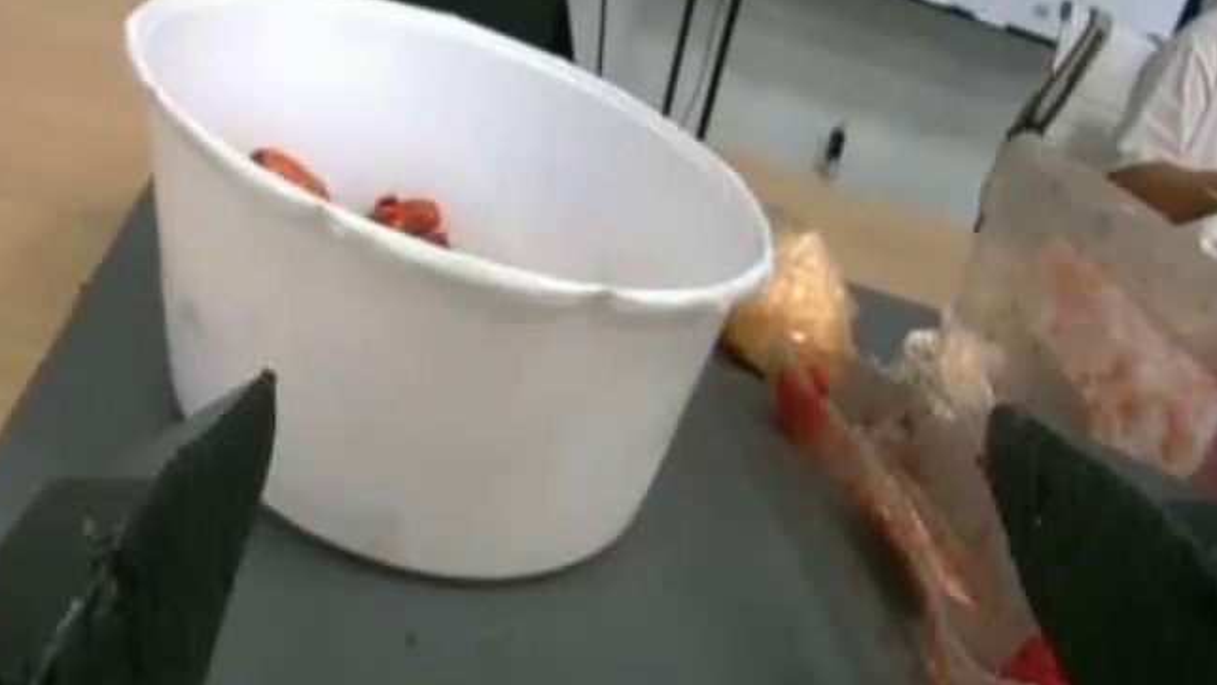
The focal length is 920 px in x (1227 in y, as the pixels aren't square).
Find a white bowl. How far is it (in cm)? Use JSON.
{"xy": [483, 394], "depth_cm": 26.7}
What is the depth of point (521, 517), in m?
0.299
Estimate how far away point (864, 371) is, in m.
0.480
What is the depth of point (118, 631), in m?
0.088
